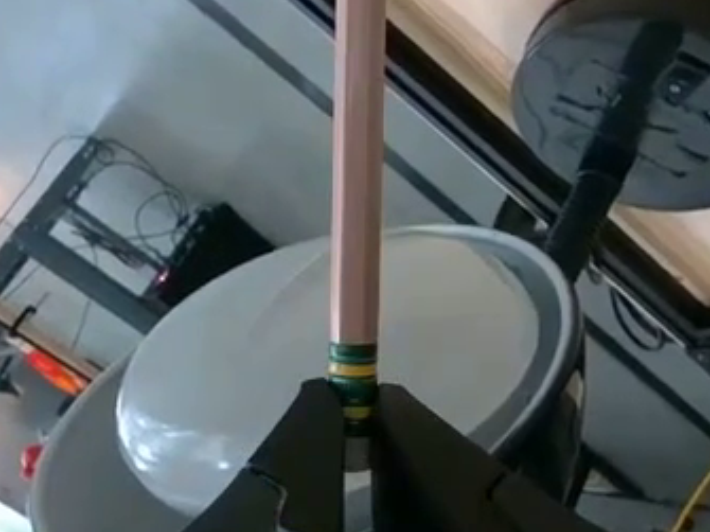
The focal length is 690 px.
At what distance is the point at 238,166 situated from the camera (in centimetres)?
243.1

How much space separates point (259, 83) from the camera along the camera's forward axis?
196.9cm

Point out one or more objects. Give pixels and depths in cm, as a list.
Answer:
- pink-shafted pencil (359,147): 9.6 cm

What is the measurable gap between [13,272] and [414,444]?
126.69 inches

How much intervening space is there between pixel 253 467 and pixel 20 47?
2.81 meters

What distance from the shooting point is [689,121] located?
31.3 centimetres

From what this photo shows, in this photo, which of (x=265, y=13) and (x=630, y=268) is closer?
(x=630, y=268)

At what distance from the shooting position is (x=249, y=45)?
1857 millimetres

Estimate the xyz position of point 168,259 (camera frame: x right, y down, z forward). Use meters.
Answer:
(-0.781, -0.025, 2.824)

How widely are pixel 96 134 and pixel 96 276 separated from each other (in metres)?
0.58

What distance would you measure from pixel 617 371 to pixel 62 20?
82.45 inches

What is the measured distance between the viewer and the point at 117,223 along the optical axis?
3.21m

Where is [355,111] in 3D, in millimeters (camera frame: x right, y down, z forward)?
(0, -21, 96)

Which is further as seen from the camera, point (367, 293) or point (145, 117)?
point (145, 117)

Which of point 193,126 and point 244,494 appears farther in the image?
point 193,126

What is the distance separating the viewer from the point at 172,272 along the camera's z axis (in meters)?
2.68

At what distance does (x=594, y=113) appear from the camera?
1.089 ft

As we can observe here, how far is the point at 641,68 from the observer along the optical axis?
0.30 meters
